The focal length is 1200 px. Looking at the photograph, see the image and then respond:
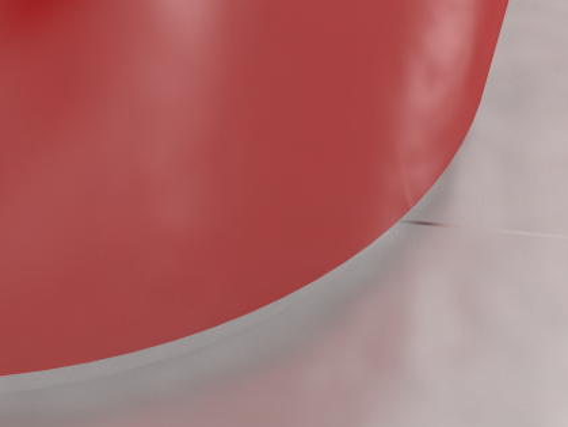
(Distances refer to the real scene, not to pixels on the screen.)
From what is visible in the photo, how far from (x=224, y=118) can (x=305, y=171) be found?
0.77 ft

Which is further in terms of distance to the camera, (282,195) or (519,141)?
(519,141)

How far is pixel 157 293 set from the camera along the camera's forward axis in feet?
6.27

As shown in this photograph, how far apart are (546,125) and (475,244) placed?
0.45 meters

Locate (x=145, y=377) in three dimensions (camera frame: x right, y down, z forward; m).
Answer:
(-0.24, 0.28, 2.07)

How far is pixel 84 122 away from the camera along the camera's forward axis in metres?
1.62

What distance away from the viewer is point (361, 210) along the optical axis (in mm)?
2121

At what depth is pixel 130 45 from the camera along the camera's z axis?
156 cm

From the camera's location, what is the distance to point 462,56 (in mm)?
2142

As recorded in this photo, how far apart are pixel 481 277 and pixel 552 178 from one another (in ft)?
1.18

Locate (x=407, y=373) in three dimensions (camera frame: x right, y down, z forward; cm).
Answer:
(22, 29, 214)

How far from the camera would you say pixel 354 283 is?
7.50 ft

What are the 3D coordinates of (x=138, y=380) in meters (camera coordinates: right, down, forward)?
(-0.25, 0.29, 2.06)

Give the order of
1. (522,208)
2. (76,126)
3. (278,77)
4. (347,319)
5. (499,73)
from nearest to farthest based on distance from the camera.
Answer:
(76,126)
(278,77)
(347,319)
(522,208)
(499,73)

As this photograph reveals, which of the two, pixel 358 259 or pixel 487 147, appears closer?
pixel 358 259

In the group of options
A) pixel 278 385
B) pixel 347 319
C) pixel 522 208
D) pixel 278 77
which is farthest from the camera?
pixel 522 208

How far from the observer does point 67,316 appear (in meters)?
1.87

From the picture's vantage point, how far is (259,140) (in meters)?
1.80

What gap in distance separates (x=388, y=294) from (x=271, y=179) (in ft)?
1.63

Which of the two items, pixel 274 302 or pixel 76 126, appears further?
pixel 274 302

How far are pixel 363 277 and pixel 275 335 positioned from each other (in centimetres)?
23

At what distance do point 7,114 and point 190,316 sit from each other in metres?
0.55

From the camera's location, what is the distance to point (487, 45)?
2290 mm
